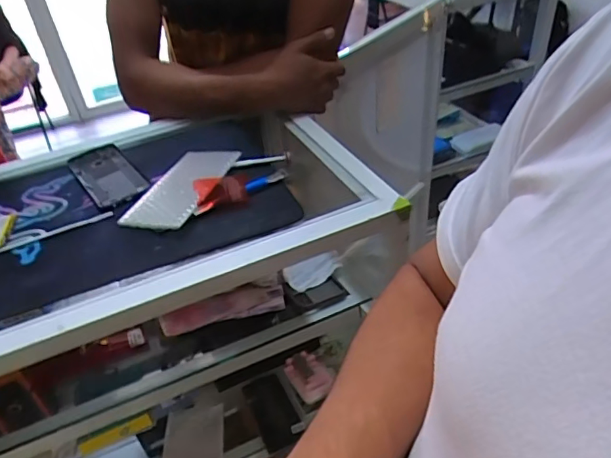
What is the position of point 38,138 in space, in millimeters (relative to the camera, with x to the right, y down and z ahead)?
(-1264, -427, 2311)

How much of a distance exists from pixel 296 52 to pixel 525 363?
0.608m

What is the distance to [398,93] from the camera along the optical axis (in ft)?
4.085

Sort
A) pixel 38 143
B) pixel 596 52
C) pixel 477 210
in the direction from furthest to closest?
pixel 38 143
pixel 477 210
pixel 596 52

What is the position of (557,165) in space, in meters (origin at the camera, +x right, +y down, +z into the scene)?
(0.121, -0.030, 0.246)

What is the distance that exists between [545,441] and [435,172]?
4.592 feet

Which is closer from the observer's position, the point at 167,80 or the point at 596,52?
the point at 596,52

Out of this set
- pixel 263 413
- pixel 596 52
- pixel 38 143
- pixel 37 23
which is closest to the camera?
pixel 596 52

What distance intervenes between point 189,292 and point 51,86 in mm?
1936

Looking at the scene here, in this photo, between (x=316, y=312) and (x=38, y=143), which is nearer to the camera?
(x=316, y=312)

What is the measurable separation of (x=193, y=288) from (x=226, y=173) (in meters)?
0.188

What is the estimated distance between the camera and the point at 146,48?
2.372ft

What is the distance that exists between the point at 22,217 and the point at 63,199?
52mm

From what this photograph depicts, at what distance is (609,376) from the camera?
182 millimetres

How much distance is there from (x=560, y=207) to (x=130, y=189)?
0.518 meters

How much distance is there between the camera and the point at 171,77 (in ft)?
2.397

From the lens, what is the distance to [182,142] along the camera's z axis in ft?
2.473

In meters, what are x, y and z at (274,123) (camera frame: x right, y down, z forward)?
(-0.049, -0.164, 0.781)

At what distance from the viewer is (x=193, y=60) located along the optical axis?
0.814m

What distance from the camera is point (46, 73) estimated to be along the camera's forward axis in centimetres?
198.6

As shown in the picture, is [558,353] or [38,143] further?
[38,143]

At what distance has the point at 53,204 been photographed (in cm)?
61.8

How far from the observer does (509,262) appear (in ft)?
0.802
